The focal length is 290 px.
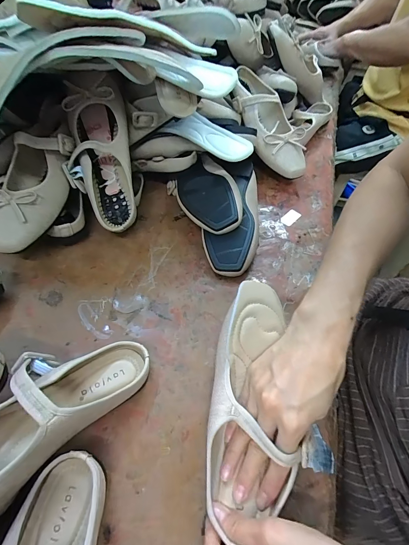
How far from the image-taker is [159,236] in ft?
1.460

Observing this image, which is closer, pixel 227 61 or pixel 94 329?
pixel 94 329

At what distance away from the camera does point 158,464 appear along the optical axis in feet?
0.910

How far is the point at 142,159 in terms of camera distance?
46.2 centimetres

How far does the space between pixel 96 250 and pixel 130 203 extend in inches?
3.36

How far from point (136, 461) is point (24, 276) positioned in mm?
279

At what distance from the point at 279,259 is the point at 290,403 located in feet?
0.770

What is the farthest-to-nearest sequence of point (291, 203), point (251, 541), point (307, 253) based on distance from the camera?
point (291, 203) > point (307, 253) > point (251, 541)

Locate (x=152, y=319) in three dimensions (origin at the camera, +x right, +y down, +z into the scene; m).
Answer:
(-0.066, 0.059, 0.366)

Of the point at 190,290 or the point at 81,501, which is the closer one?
the point at 81,501

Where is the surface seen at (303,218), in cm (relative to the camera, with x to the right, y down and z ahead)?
(16.9, -9.3, 48.9)

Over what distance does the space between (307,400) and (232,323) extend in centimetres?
9.6

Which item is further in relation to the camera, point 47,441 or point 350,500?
point 350,500

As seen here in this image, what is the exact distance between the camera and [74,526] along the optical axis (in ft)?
0.767

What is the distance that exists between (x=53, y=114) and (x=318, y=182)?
0.467 metres

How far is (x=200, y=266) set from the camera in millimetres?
420

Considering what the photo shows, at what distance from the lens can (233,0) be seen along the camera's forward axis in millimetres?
553

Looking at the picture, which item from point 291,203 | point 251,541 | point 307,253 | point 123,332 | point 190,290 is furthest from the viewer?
point 291,203

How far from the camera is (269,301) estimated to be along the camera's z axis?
12.74 inches

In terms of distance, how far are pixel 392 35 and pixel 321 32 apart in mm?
351

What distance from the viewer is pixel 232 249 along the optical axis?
400 millimetres

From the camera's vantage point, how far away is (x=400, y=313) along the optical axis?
1.181ft

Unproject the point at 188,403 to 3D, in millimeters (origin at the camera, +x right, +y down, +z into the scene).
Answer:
(-17, 141, 310)
